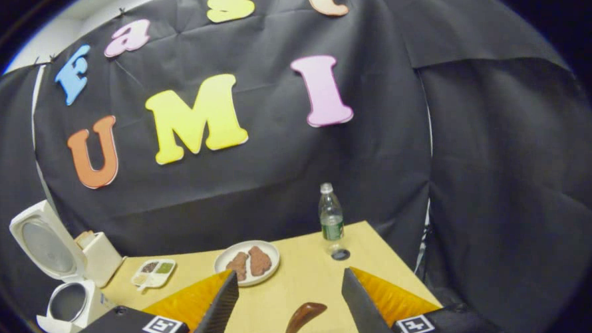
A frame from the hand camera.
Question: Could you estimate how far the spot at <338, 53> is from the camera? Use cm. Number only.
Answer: 73.5

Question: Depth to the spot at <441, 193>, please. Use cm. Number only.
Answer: 77.2

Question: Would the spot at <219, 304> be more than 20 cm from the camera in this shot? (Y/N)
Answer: N

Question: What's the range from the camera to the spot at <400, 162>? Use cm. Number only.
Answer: 82.8

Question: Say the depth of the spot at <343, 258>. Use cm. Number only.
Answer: 51.8

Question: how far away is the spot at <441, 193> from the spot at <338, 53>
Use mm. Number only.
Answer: 784

